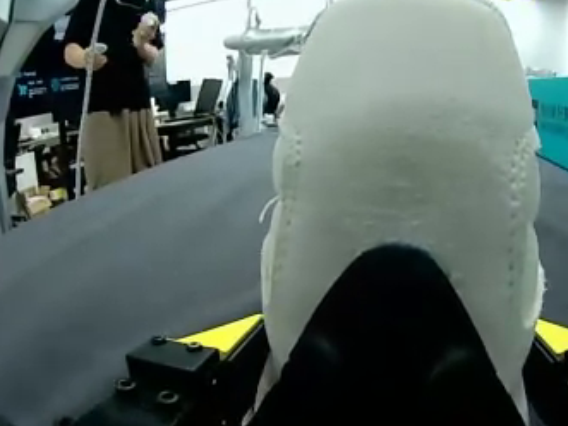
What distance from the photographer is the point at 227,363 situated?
0.089 metres

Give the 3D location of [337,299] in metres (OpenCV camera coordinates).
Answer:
(0.010, 0.018, 0.072)

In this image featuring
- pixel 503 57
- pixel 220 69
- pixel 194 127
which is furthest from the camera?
pixel 220 69

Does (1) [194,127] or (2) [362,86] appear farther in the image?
(1) [194,127]

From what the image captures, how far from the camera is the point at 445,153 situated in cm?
6.5

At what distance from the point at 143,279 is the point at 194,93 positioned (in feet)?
18.773

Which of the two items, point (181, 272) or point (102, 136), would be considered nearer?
point (181, 272)

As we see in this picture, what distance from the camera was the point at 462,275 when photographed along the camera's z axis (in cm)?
6.7

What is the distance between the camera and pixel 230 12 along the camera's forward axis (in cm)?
489.8

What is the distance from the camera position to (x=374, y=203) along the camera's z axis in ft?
0.236

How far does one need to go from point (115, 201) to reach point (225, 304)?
10.99 inches

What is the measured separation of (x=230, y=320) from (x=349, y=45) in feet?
0.445

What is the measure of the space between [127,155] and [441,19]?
1.572 m

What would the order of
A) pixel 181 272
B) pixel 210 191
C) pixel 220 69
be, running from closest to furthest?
pixel 181 272
pixel 210 191
pixel 220 69

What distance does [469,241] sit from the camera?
2.62 inches

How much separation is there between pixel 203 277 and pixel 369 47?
17.4cm

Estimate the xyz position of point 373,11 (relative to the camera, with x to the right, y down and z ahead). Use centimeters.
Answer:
(1.7, -4.5, 6.9)

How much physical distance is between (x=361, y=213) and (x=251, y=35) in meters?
2.037

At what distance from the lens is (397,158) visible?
6.9 cm

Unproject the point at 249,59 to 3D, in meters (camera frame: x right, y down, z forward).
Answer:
(-0.247, -0.898, 2.030)

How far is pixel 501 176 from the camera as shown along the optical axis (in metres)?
0.064

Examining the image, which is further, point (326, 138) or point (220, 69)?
point (220, 69)

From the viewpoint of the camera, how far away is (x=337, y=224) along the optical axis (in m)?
0.075
